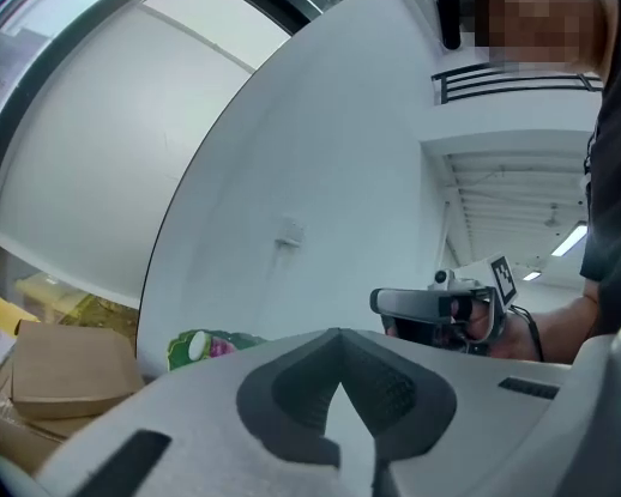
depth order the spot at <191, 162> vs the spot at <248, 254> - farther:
the spot at <248, 254>
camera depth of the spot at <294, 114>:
569 millimeters
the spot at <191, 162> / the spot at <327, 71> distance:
702 millimeters
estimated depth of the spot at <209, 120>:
497 millimeters
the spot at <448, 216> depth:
1945 millimeters
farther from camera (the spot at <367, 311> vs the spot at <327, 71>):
the spot at <367, 311>
